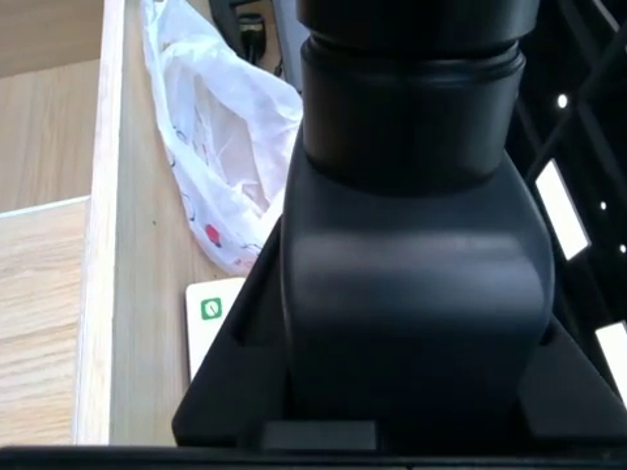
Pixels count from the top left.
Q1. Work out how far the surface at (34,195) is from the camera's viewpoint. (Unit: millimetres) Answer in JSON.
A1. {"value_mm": 864}

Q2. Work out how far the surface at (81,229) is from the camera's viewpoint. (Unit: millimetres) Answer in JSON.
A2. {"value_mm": 299}

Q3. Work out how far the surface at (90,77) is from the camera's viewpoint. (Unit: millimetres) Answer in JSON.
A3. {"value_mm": 1010}

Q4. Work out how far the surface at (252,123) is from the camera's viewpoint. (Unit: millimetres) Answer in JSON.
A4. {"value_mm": 634}

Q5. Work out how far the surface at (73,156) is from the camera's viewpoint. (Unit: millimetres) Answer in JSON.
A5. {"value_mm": 905}

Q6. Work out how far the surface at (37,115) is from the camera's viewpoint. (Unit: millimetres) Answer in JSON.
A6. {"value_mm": 971}

